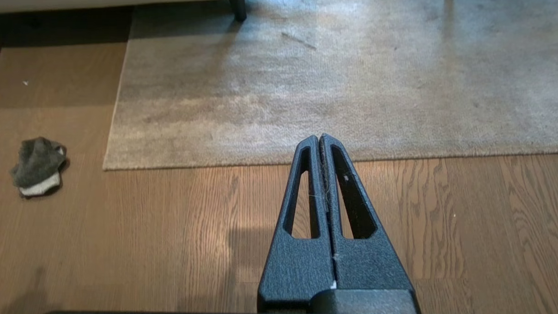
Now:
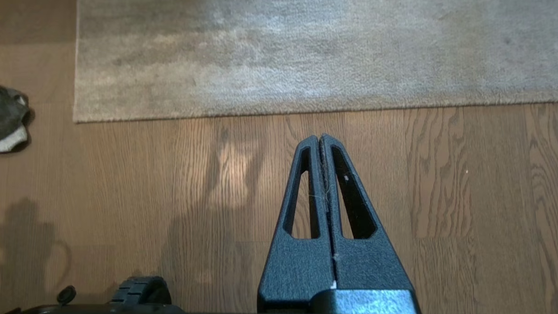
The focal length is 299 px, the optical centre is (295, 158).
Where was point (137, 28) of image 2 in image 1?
[167, 94]
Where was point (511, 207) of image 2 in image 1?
[499, 249]
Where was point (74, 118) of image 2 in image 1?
[104, 166]
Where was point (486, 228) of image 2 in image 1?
[478, 269]
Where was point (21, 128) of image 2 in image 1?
[56, 174]
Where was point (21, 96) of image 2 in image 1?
[61, 148]
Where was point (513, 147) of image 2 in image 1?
[494, 193]
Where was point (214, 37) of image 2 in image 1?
[230, 101]
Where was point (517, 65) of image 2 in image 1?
[487, 124]
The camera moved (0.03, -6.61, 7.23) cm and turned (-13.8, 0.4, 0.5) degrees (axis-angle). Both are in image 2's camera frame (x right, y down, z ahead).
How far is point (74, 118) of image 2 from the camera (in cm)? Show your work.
Same point in image 1: (104, 166)
Lens distortion: small
With the camera's turn undone = (104, 166) rotated by (13.8, -0.4, -0.5) degrees = (96, 95)
Disparity in y = 95 − 118 = -23 px
Pixels from centre = 95 − 158 = -63 px
Depth = (focal length × move down − pixels from centre × move ahead) ÷ disparity = (299 × (-6.61) − (-63) × 7.23) ÷ (-23) = (-1976.39 − (-455.49)) ÷ (-23) = -1520.9 ÷ (-23) = 66.1 cm
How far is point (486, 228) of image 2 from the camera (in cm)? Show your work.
Same point in image 1: (478, 269)
Lens distortion: small
With the camera's turn undone = (478, 269) rotated by (13.8, -0.4, -0.5) degrees = (466, 191)
Disparity in y = 191 − 228 = -37 px
Pixels from centre = 191 − 158 = 33 px
Depth = (focal length × move down − pixels from centre × move ahead) ÷ disparity = (299 × (-6.61) − 33 × 7.23) ÷ (-37) = (-1976.39 − 238.59) ÷ (-37) = -2214.98 ÷ (-37) = 59.9 cm
